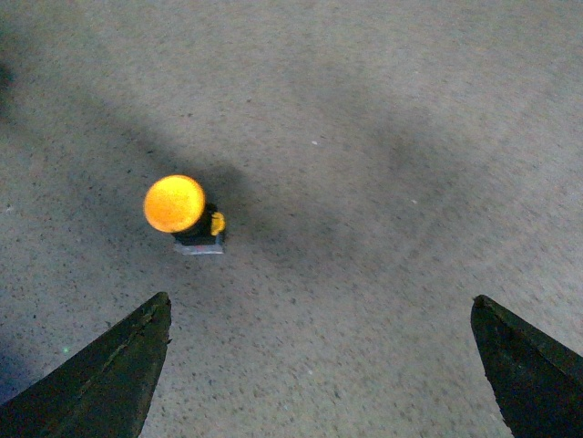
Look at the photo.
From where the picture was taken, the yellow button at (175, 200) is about 9.0 inches away.
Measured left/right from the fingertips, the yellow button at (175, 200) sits 3.2 inches left.
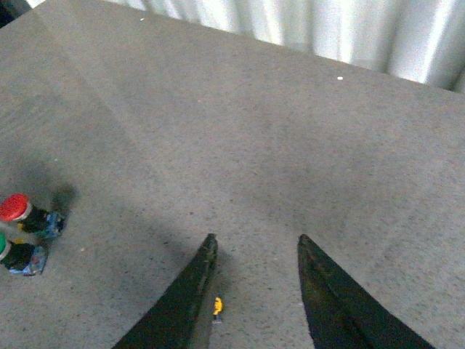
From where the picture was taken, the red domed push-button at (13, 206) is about 13.8 inches away.
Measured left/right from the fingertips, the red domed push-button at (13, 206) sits 10.9 inches left.
